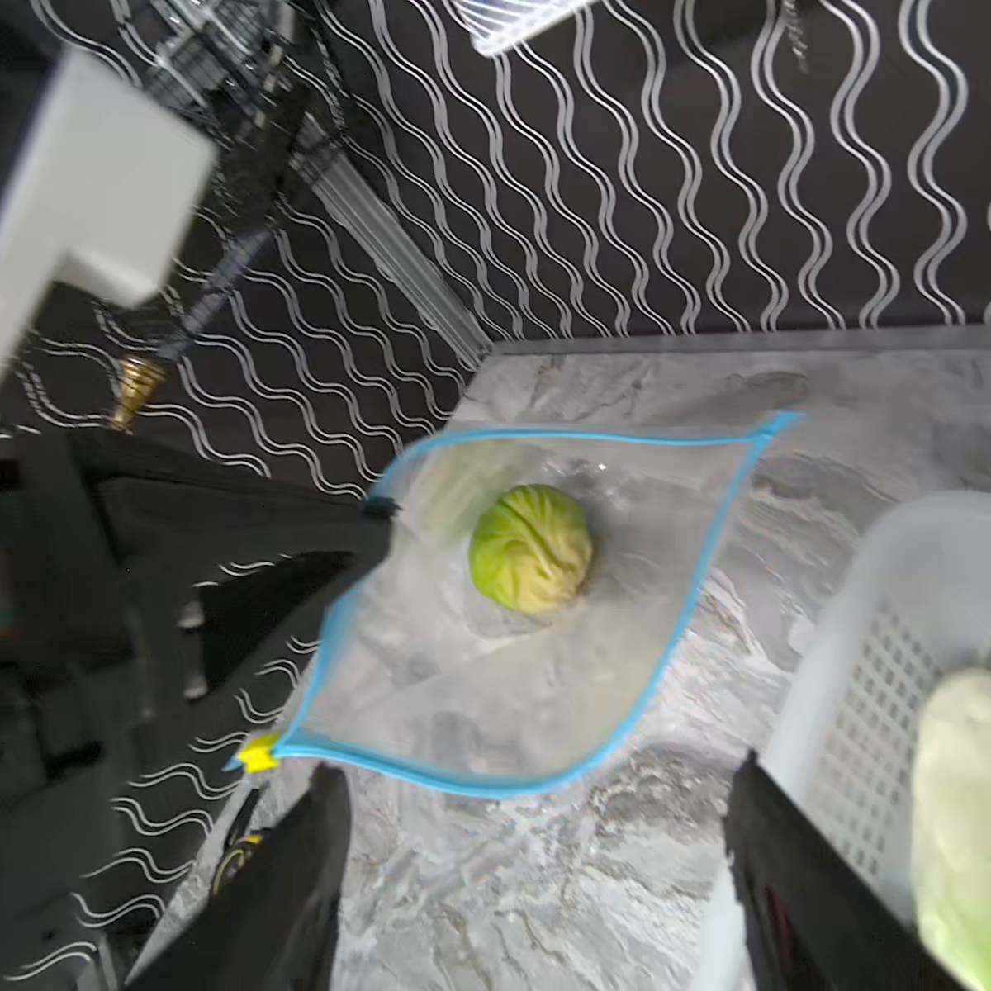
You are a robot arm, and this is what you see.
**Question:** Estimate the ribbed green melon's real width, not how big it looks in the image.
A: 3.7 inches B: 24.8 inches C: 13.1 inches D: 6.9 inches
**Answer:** A: 3.7 inches

